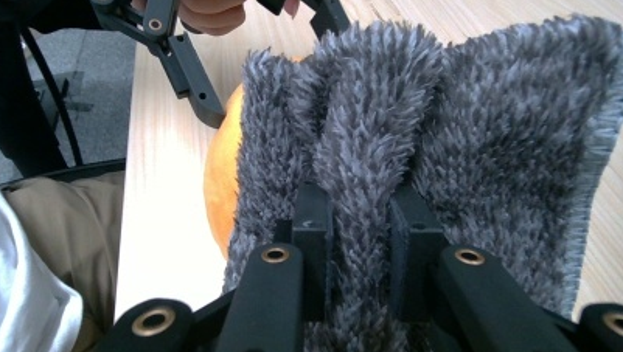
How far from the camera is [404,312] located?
7.8 centimetres

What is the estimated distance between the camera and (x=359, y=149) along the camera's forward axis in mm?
84

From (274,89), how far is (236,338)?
0.201 feet

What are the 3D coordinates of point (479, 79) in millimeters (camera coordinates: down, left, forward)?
(-24, -42, 83)

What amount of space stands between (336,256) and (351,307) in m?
0.01

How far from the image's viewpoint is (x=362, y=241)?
0.08 metres

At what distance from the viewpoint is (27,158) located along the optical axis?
46.6 cm

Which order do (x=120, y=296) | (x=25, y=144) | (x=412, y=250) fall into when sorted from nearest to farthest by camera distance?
(x=412, y=250)
(x=120, y=296)
(x=25, y=144)

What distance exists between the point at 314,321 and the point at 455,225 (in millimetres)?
47

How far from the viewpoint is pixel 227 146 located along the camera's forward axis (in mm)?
135

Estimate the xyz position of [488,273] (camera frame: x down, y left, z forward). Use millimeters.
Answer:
(19, -34, 63)

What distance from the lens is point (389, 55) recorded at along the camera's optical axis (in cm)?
8.1

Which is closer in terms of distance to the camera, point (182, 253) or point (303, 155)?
point (303, 155)

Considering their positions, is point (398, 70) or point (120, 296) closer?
point (398, 70)

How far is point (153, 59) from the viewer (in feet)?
1.08

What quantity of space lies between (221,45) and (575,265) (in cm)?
34.2

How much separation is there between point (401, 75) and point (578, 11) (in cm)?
48.2

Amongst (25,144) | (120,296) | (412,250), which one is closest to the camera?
(412,250)

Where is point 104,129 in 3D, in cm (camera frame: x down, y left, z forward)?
(-16.1, 71.1, 116.7)

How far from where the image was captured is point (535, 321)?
5.2 cm

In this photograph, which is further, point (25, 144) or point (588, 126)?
point (25, 144)

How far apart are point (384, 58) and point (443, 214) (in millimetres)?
45

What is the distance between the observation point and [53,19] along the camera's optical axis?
1.14 meters
